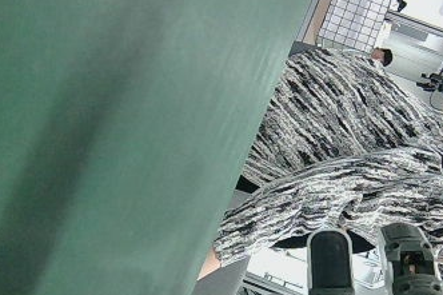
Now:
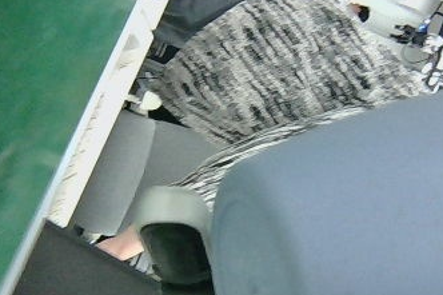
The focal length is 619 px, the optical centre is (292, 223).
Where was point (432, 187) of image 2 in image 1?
out of view
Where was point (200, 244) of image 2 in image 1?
out of view
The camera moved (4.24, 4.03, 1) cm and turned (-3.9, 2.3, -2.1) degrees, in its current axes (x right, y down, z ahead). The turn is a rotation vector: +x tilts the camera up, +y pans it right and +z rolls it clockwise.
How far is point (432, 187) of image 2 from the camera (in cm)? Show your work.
Same point in image 1: out of view, so can't triangulate
Depth: about 10.8 cm
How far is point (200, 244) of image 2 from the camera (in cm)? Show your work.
Same point in image 1: out of view, so can't triangulate
Depth: about 16.4 cm
